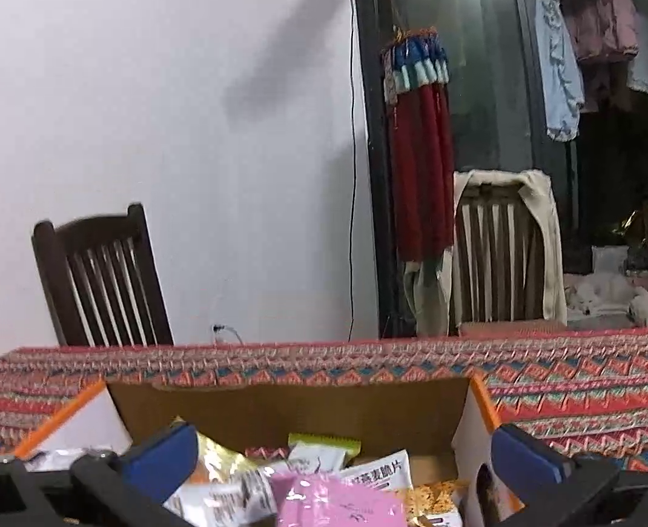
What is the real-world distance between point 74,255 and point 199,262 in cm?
69.8

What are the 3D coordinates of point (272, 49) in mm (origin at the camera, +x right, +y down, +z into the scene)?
(-229, -927, 1786)

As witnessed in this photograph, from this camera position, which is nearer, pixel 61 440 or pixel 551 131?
pixel 61 440

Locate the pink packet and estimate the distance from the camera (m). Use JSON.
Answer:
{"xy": [342, 517], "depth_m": 0.196}

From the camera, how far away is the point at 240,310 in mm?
1898

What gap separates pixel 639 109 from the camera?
2.87 meters

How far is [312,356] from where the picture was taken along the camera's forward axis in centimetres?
57.8

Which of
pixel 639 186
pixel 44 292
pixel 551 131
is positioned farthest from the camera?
pixel 639 186

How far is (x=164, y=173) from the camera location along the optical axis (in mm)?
1371

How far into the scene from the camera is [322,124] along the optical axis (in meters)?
1.83

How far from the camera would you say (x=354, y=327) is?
1.97m

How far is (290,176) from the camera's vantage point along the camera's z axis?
6.137 feet

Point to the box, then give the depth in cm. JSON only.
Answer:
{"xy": [284, 410], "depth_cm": 34.6}

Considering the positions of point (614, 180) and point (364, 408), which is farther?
point (614, 180)

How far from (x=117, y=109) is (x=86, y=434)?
1038 mm

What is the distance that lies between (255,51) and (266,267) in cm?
95.6

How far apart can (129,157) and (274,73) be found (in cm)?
87.3

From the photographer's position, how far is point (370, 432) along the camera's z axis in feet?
1.11

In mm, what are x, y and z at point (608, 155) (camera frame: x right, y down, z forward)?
(2224, -928, 2999)
